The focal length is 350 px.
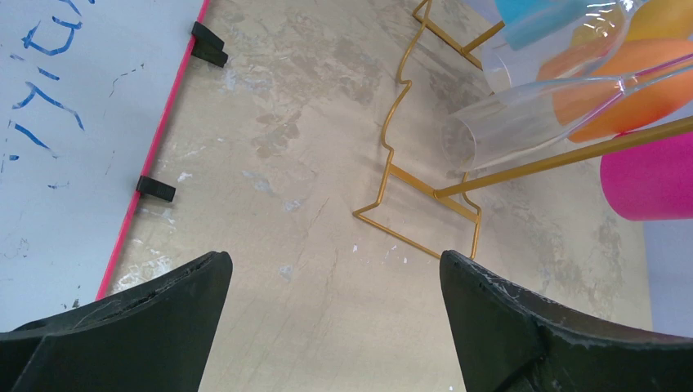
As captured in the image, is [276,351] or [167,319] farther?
[276,351]

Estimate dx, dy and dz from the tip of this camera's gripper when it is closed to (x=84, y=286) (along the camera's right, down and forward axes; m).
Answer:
(-0.180, 0.036, 0.096)

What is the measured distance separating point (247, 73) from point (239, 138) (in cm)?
7.5

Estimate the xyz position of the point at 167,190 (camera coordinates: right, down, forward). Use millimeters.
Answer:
(-152, -7, 288)

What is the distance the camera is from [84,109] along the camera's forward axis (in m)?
0.229

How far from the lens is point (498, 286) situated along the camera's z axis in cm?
10.1

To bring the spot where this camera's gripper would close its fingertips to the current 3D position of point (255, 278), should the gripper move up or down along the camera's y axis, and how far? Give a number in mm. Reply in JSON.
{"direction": "down", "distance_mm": 51}

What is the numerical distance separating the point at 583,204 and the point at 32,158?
77.2cm

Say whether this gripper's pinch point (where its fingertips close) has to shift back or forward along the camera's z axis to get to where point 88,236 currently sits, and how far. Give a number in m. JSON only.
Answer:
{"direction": "forward", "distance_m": 0.095}

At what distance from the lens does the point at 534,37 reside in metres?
0.275

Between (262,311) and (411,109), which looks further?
(411,109)

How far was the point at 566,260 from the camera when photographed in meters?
0.595

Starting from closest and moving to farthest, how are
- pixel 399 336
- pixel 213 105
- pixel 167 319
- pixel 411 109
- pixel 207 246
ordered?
pixel 167 319 → pixel 207 246 → pixel 213 105 → pixel 399 336 → pixel 411 109

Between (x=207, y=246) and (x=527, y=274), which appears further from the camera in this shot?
(x=527, y=274)

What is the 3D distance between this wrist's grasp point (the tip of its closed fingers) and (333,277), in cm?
23.7

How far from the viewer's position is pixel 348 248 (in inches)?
15.50

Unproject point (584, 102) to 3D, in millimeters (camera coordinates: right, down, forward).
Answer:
(168, -70, 251)

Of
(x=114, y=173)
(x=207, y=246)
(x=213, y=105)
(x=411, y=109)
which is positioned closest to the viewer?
(x=114, y=173)

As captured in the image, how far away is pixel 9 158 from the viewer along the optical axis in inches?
7.56

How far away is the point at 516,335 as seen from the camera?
3.17 inches

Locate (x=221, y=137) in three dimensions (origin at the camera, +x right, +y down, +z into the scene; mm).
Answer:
(-129, -62, 349)

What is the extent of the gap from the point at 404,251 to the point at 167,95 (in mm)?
300

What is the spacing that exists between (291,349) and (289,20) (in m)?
0.368

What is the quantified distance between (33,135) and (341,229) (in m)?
0.268

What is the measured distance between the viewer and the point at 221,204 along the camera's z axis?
13.22 inches

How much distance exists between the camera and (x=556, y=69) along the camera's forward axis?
0.899 feet
